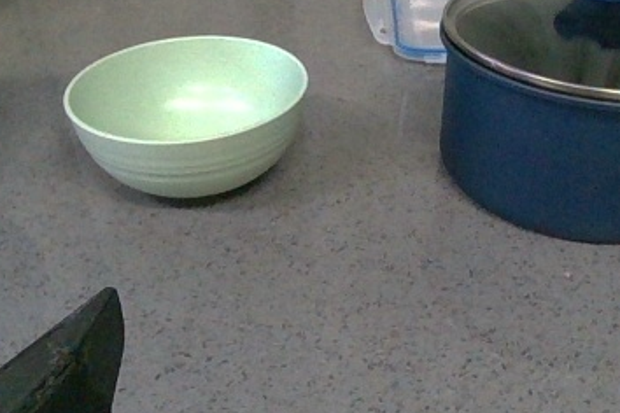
- How much more forward travel do the fingers need to be level with the green bowl seen at (184, 118)?
- 31.4 centimeters.
- Side of the green bowl seen at (184, 118) with respect to the end effector: left or right?
- Left.
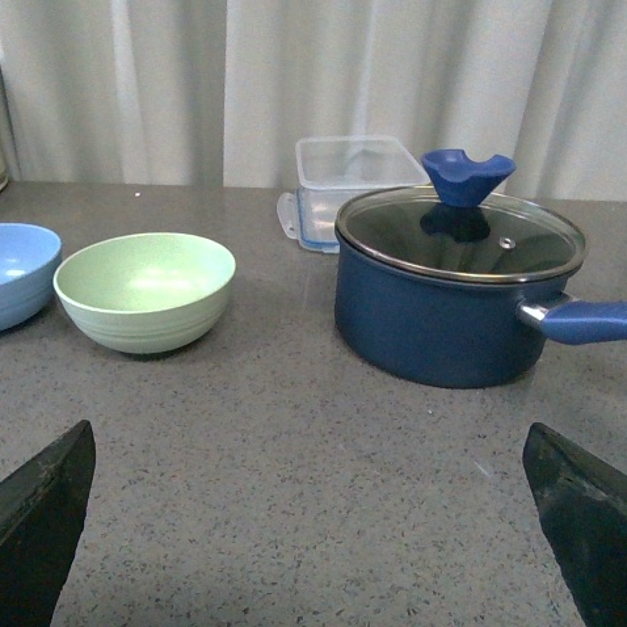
- How much more forward travel do the fingers need to be level with the green bowl seen at (143, 293)?
- 31.3 centimeters.
- Side of the green bowl seen at (143, 293) with respect to the end effector: left or right?
- Left.
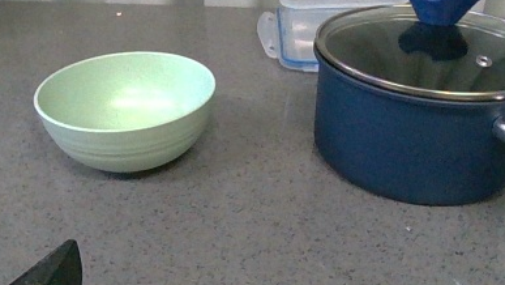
- How much more forward travel do the fingers need to be level with the green bowl seen at (124, 113)?
- 31.4 centimeters.
- Side of the green bowl seen at (124, 113) with respect to the end effector: left or right?
- Left.
